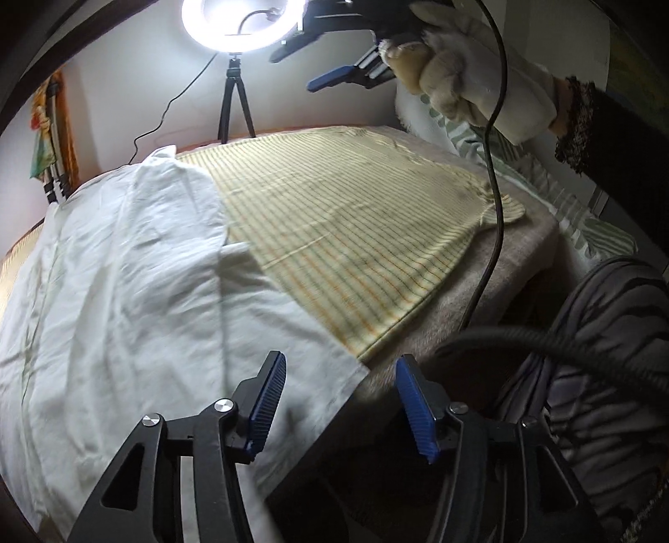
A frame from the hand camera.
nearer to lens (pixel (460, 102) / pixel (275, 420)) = pixel (275, 420)
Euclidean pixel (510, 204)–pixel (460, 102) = 26.7 cm
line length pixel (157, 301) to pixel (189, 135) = 53.6 cm
